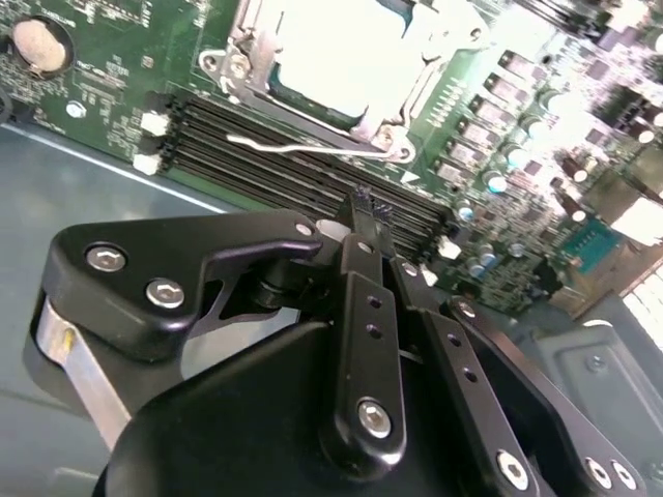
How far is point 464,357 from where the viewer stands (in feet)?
0.287

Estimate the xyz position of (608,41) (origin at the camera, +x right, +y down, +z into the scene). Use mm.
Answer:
(99, -73, 145)

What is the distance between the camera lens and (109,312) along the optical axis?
0.067m

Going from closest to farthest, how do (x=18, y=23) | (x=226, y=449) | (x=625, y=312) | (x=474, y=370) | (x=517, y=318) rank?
(x=226, y=449) → (x=474, y=370) → (x=18, y=23) → (x=625, y=312) → (x=517, y=318)

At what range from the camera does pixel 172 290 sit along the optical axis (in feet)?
0.240

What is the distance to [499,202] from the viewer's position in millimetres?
205

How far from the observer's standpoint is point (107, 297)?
0.218 ft

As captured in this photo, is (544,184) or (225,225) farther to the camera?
(544,184)

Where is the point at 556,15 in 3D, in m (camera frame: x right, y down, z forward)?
(0.087, -0.088, 0.155)

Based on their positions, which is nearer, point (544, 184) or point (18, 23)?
point (18, 23)

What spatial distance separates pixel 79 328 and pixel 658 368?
0.655 ft

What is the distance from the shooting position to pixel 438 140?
188 millimetres

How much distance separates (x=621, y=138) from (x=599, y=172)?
0.056 ft

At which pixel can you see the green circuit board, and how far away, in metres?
(98,77), 0.179 metres

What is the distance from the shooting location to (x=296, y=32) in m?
0.159

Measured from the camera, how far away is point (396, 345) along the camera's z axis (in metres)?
0.082

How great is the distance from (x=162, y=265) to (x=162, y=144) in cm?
12.3

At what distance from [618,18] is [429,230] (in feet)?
0.366
